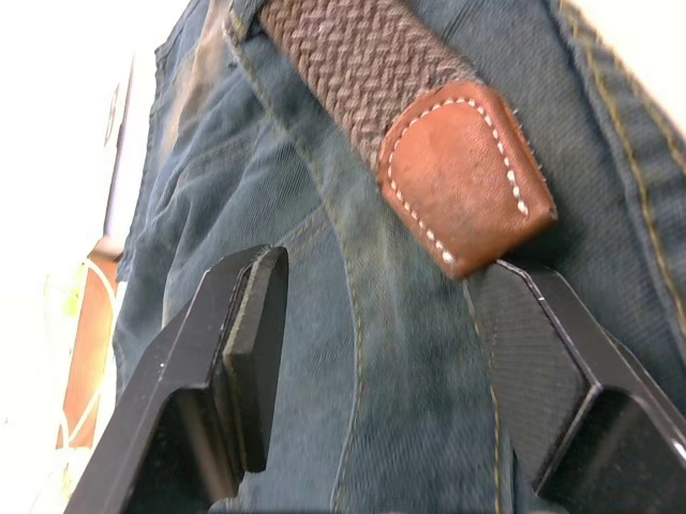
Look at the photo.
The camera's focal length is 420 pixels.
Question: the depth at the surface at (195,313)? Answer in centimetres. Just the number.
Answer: 6

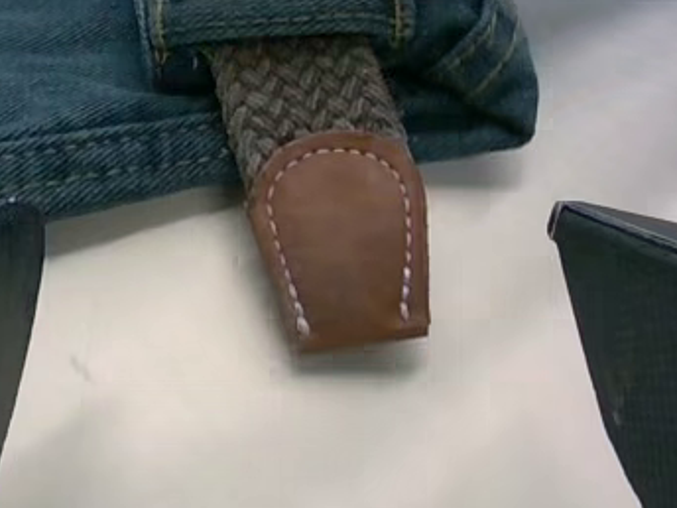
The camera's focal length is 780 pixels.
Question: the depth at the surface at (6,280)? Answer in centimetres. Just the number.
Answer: 8

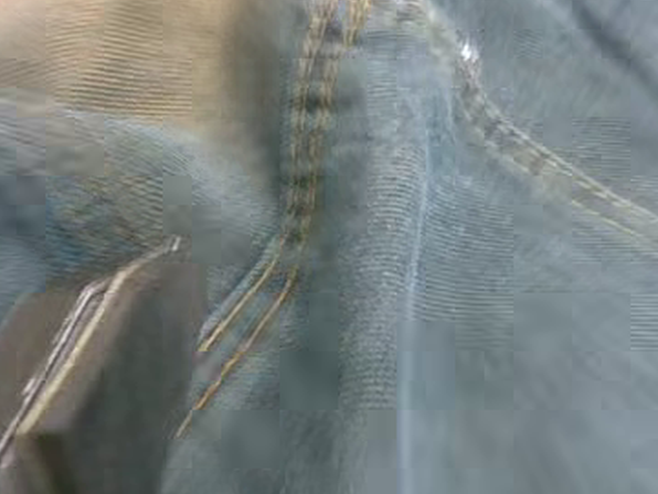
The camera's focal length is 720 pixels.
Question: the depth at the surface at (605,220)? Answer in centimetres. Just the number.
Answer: 16

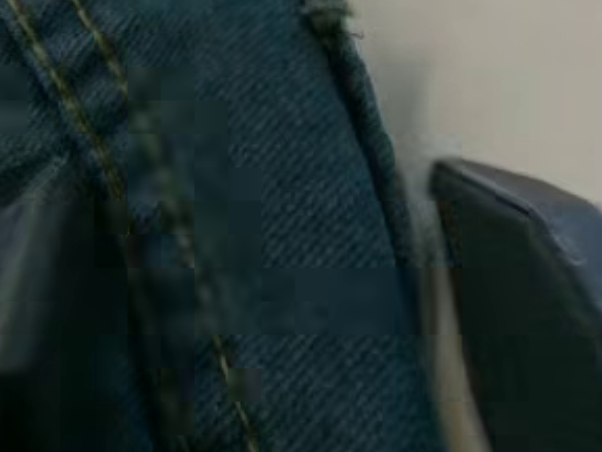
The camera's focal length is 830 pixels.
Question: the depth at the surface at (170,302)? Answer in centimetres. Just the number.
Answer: 9

